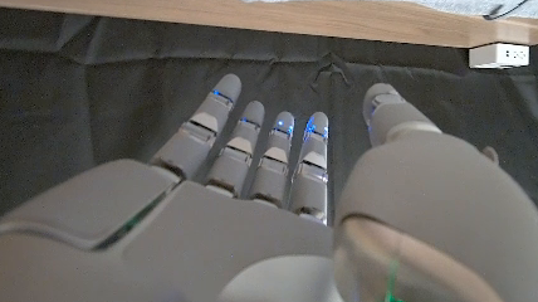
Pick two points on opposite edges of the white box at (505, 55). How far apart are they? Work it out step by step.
Physical span ≈ 15.9 cm
Edges: (468, 55), (528, 55)
Span in pixels = 528 - 468 = 60 px
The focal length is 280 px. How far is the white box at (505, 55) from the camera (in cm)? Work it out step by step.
Distance from the camera = focal length · physical span / span in pixels = 280 · 15.9 / 60 = 74.2 cm
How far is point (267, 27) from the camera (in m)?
0.454
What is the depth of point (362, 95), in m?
0.566
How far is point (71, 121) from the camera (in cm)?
36.8
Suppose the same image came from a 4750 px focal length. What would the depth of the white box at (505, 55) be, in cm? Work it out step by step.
Distance from the camera = focal length · physical span / span in pixels = 4750 · 15.9 / 60 = 1258.8 cm
